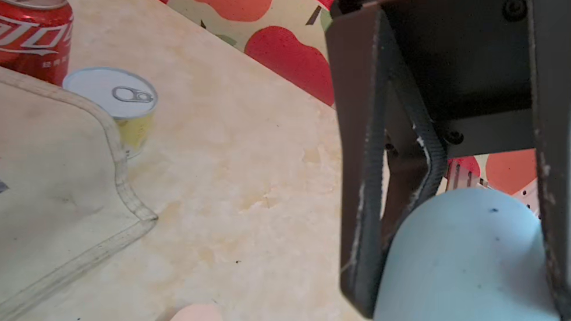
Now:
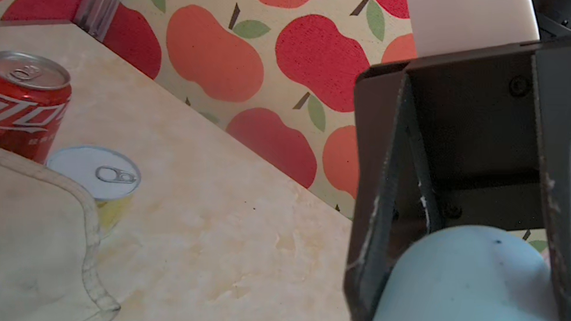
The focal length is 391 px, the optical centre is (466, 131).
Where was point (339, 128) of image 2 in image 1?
hidden
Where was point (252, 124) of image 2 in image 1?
[268, 44]
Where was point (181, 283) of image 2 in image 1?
[213, 195]
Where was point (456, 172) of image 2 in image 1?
moved
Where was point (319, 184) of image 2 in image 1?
hidden
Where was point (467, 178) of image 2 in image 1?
moved
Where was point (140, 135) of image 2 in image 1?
[157, 58]
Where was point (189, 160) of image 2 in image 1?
[208, 80]
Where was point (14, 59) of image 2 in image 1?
out of view
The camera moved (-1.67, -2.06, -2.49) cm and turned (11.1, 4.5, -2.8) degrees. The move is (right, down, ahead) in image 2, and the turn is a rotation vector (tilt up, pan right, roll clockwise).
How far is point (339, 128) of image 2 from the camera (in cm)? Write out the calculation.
Match in image 1: hidden, so can't triangulate
Depth by eye ≈ 75.5 cm
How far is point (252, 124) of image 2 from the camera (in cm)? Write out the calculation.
Match in image 1: (268, 44)
Lens distortion: small
With the camera's turn undone = (268, 44) rotated by (-11.1, -4.5, 2.8) degrees = (236, 109)
Disparity in x = 236 - 252 = -16 px
Pixels from centre = 236 - 466 = -230 px
Depth = (focal length × move right - pixels from centre × move ahead) / disparity = (391 × (-1.67) - (-230) × (-2.49)) / (-16) = (-652.97 - 572.7) / (-16) = -1225.67 / (-16) = 76.6 cm
